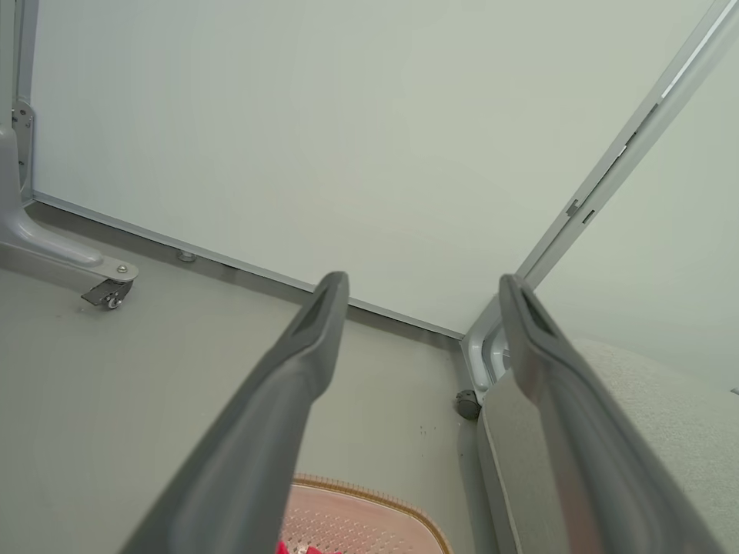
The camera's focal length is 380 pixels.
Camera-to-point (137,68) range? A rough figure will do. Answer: approx. 61 cm
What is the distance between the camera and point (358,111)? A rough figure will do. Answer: approx. 65 cm
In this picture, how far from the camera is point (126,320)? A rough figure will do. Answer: approx. 70 cm
